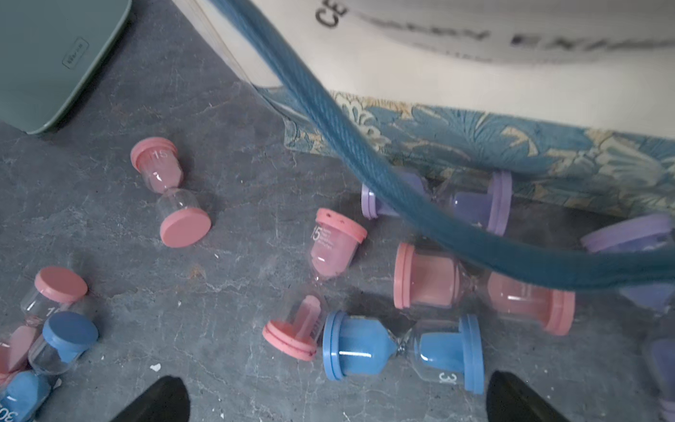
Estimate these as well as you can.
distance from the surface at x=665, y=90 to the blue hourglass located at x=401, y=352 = 19.9 cm
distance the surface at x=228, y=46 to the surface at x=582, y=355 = 29.2 cm
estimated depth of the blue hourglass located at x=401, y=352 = 23.8 cm
